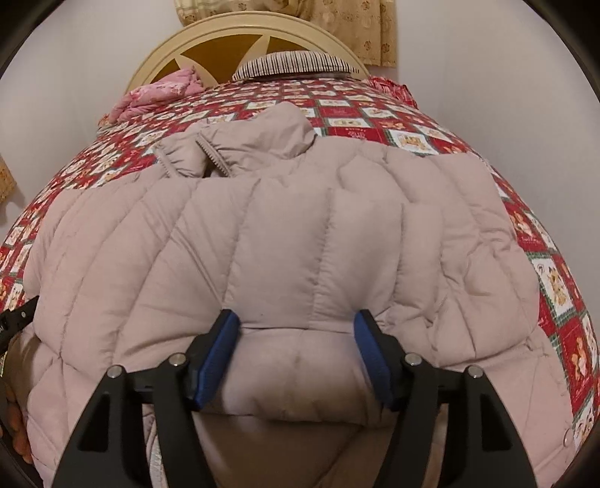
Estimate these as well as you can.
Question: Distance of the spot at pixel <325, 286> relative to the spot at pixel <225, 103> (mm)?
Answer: 685mm

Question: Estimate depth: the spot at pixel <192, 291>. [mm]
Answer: 131mm

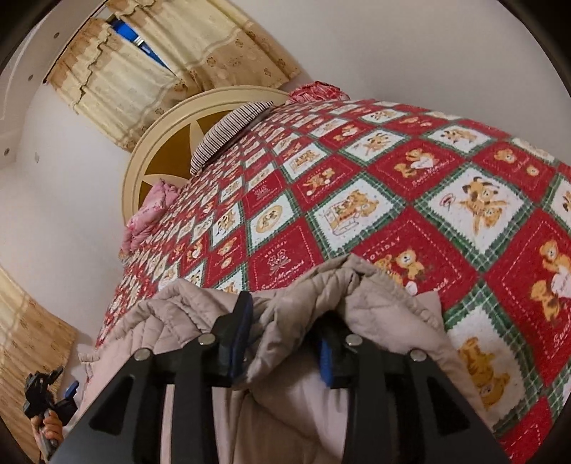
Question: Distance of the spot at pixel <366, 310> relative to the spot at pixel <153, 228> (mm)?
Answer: 1360mm

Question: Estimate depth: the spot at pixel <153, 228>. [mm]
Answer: 1178mm

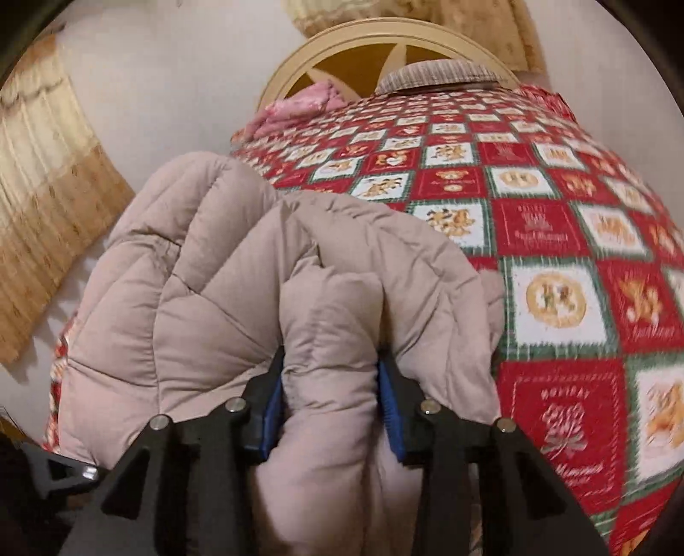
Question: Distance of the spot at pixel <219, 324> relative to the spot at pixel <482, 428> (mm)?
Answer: 117mm

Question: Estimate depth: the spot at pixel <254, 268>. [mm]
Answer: 126mm

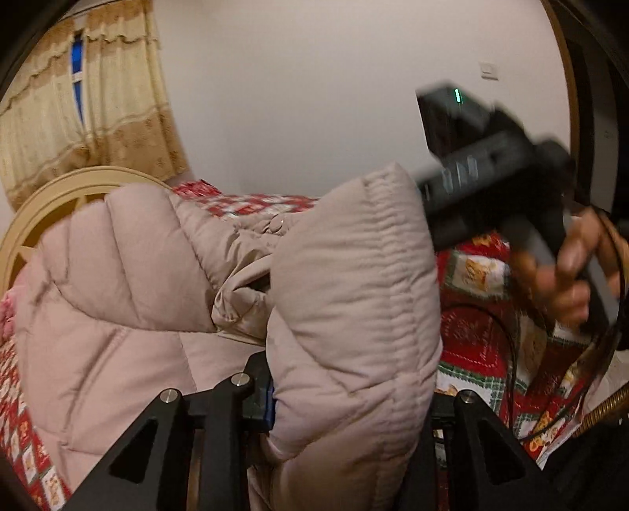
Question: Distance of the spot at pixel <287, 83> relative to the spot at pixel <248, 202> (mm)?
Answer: 987mm

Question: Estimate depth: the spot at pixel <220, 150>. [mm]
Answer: 1727mm

